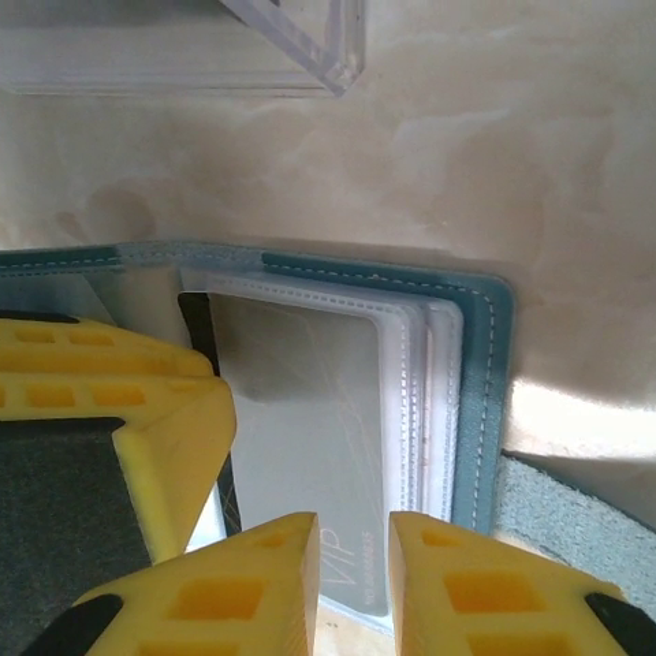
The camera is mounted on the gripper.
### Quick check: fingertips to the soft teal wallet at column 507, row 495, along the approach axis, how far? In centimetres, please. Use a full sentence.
Measured along the approach axis, the fingertips are short of the soft teal wallet at column 507, row 495 by 2.6 cm.

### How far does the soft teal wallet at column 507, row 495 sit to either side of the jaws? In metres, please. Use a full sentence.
The side offset from the fingertips to the soft teal wallet at column 507, row 495 works out to 0.035 m to the right.

